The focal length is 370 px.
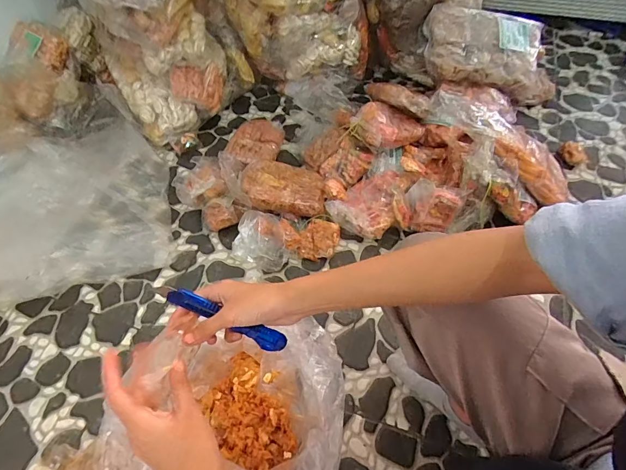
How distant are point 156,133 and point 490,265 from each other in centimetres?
97.3

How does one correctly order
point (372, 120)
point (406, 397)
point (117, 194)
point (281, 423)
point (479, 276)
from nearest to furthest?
point (479, 276) → point (281, 423) → point (406, 397) → point (372, 120) → point (117, 194)

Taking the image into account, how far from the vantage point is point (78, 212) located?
86.7cm

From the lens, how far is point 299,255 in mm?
841

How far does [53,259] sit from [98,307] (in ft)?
0.44

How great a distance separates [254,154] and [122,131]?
351mm

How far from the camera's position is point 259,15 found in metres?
0.96

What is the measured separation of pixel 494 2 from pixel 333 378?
120.7 cm

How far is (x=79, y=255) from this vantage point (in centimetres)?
79.5

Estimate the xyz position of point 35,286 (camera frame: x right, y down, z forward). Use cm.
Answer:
(-56.0, 10.4, 75.8)

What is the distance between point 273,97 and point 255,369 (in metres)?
0.81

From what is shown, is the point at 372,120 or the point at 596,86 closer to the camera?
the point at 372,120

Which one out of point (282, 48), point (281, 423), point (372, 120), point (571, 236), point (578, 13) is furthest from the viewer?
point (578, 13)

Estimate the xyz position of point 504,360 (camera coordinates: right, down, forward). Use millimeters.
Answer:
(186, 122, 361)

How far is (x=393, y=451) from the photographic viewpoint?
0.64m

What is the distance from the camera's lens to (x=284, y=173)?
0.91m

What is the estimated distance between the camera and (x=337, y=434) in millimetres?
500

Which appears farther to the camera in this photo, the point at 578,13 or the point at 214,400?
the point at 578,13

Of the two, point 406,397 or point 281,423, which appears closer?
point 281,423

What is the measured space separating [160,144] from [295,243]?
1.714ft

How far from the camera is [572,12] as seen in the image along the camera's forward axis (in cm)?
113.0

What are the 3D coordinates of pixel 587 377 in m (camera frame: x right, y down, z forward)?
(0.265, 0.137, 0.357)

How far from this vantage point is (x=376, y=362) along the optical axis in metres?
0.70
